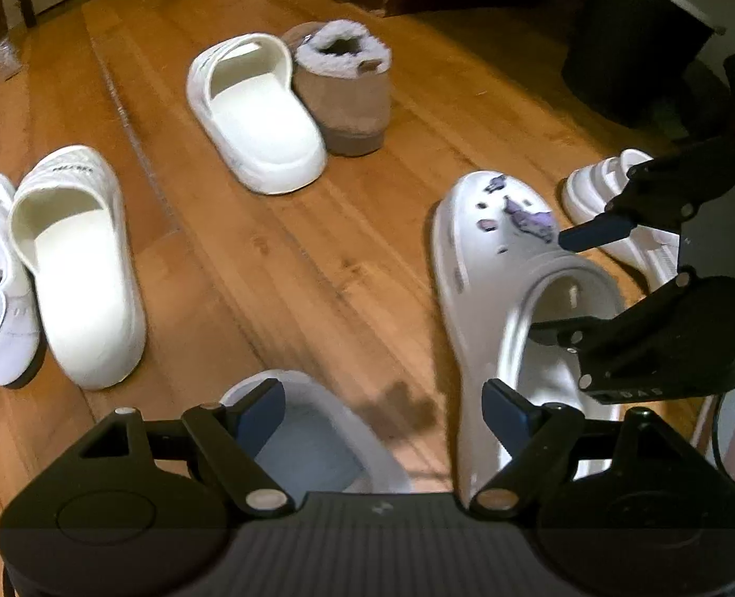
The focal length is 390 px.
Give me the range from the camera to pixel (x=450, y=357). Round it.

28 cm

Say how far pixel (x=237, y=89) is from pixel (x=70, y=336). Round it.

29 cm

Tell me the distance from the viewpoint to pixel (x=640, y=26). Round it.

32 cm

Give me the depth of pixel (x=70, y=336). Round it.

22 cm

